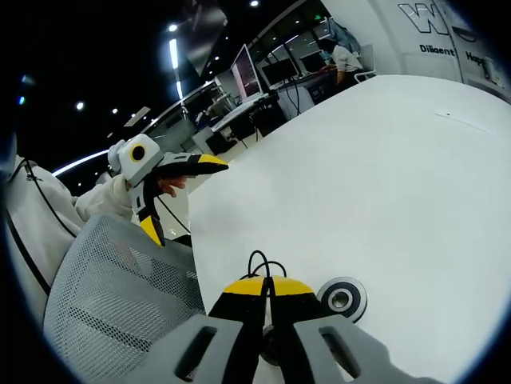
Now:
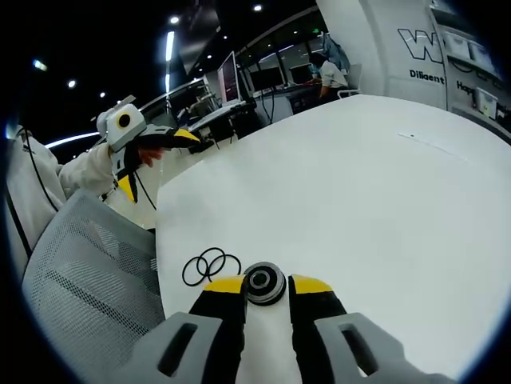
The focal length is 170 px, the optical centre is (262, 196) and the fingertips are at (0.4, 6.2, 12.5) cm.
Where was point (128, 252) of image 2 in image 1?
[162, 269]
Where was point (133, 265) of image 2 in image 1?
[169, 282]
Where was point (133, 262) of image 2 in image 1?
[168, 279]
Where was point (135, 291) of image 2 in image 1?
[174, 313]
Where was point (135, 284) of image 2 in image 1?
[173, 304]
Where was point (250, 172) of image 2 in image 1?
[279, 171]
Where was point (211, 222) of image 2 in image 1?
[247, 228]
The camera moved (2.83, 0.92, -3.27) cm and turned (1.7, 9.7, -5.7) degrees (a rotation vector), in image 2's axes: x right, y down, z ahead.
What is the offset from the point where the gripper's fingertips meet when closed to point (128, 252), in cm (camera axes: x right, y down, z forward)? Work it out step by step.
Same point in image 1: (162, 269)
Lens distortion: too large to triangulate
Depth by eye ≈ 21.8 cm
Right of the camera ≈ -23.6 cm
Down from the camera ≈ 9.9 cm
Offset = (right, down, depth) − fingertips = (-23.6, 9.9, 21.8) − (0.4, 6.2, 12.5) = (-24.0, 3.7, 9.3) cm
Between the fingers? no
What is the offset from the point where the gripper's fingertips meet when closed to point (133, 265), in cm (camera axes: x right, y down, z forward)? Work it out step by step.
Same point in image 1: (169, 282)
Lens distortion: too large to triangulate
Depth by eye ≈ 20.9 cm
Right of the camera ≈ -22.0 cm
Down from the camera ≈ 11.7 cm
Offset = (right, down, depth) − fingertips = (-22.0, 11.7, 20.9) − (0.4, 6.2, 12.5) = (-22.4, 5.5, 8.4) cm
Between the fingers? no
